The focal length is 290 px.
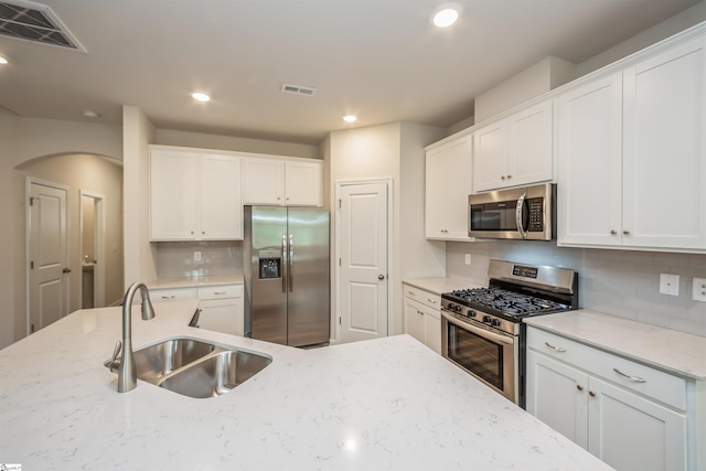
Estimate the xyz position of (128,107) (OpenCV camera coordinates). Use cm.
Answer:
(-225, -128, 295)

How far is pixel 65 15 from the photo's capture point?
1.71m

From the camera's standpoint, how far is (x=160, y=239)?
3.29 meters

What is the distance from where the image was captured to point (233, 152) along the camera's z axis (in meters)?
3.54

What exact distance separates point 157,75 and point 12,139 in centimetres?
221

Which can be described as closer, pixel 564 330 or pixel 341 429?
pixel 341 429

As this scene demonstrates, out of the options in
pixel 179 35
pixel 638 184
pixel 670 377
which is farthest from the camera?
pixel 179 35

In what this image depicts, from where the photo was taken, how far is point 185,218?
3.39 m

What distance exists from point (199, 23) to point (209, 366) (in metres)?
1.98

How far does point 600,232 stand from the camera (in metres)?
1.77

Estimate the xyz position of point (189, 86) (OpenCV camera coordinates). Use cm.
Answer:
(-143, -130, 256)

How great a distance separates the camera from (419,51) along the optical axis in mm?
2064

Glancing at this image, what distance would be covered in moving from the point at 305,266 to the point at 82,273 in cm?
389

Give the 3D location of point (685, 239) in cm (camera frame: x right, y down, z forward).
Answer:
(161, 2, 142)

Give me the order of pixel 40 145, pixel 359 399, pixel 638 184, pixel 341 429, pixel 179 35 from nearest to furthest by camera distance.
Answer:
pixel 341 429, pixel 359 399, pixel 638 184, pixel 179 35, pixel 40 145

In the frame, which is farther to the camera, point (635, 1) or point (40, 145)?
point (40, 145)

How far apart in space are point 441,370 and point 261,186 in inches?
122

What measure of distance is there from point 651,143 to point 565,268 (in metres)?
1.00

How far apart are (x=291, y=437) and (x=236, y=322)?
2768 mm

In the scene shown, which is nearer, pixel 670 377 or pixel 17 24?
pixel 670 377

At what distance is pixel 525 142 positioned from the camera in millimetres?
2215

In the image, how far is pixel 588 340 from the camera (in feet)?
5.06

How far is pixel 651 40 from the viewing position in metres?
1.84
